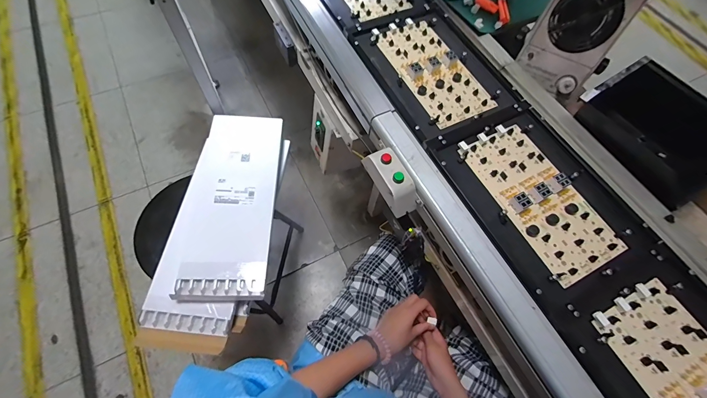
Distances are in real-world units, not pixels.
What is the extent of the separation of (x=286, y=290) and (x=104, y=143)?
1.114 m

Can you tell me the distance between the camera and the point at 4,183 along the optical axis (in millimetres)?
1306

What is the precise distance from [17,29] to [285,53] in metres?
1.983

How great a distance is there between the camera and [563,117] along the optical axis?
55.4cm

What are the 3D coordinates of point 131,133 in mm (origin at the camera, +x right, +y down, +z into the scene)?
(-1054, -310, 1442)

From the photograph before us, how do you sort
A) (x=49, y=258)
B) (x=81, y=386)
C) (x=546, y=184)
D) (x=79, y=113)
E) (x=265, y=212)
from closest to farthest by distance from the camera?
(x=546, y=184) < (x=265, y=212) < (x=81, y=386) < (x=49, y=258) < (x=79, y=113)

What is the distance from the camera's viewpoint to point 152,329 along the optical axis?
64.1 cm

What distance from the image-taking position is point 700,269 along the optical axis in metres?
0.442

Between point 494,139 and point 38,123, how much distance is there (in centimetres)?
198.3

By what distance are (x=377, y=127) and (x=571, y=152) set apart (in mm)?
343

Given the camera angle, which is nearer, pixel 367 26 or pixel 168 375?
pixel 367 26

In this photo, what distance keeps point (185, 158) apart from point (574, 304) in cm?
152.1

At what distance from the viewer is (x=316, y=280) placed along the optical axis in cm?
118.1

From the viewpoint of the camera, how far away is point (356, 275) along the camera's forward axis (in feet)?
2.215

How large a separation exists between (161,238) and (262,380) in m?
0.590

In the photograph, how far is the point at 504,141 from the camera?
53.8cm

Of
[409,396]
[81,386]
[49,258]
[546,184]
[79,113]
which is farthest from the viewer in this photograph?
[79,113]

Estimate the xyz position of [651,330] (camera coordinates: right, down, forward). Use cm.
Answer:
(40.5, 17.8, 41.3)

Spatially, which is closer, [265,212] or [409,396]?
[409,396]

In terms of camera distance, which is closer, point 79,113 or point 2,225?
point 2,225

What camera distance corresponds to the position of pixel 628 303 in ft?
1.368

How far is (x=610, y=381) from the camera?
0.377 metres

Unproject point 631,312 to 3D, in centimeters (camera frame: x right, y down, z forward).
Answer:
(38.5, 15.7, 42.1)
